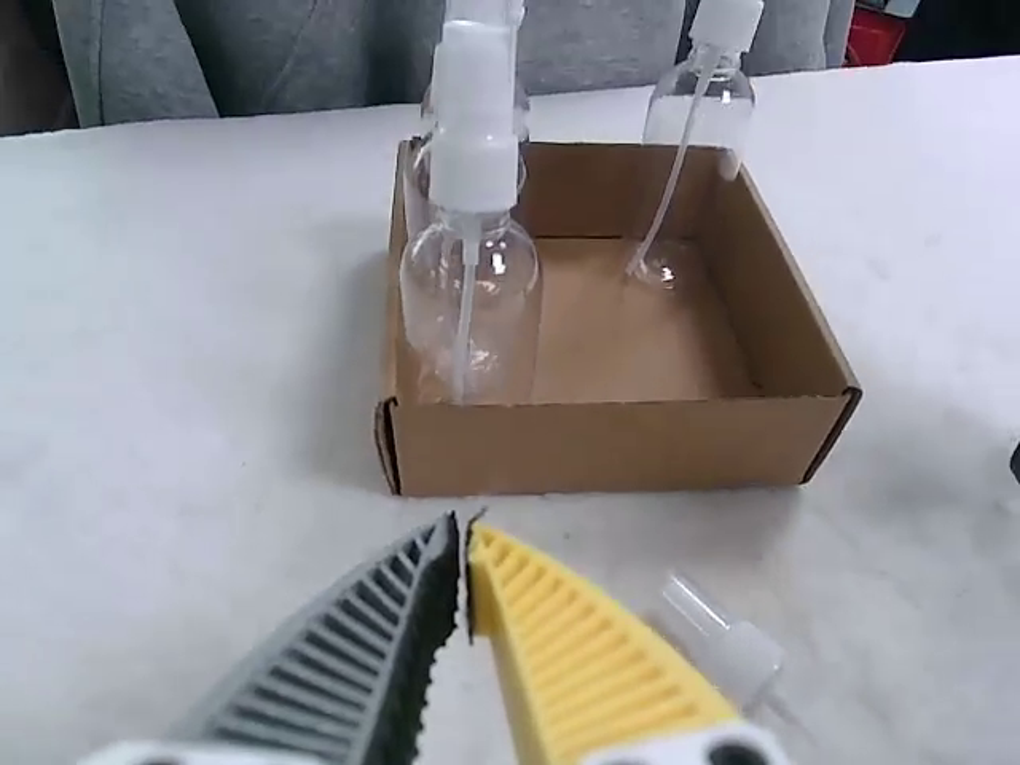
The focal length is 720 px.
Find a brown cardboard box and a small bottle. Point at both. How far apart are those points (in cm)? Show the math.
Brown cardboard box: at (713, 383), depth ≈ 31.6 cm
Small bottle: at (703, 99), depth ≈ 31.0 cm
Difference across the image ≈ 12.2 cm
Depth difference = 31.6 − 31.0 = 0.6 cm
Total distance = √(difference across the image² + depth difference²) = √(12.2² + 0.6²) = 12.2 cm
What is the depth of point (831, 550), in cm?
26.0
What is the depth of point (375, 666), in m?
0.091
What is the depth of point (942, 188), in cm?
41.6
